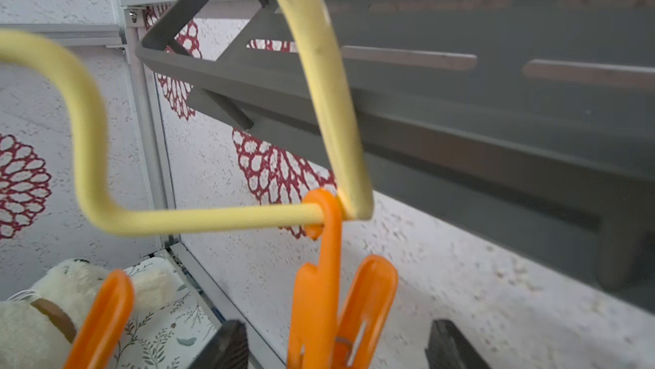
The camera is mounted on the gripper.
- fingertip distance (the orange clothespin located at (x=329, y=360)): 6 millimetres
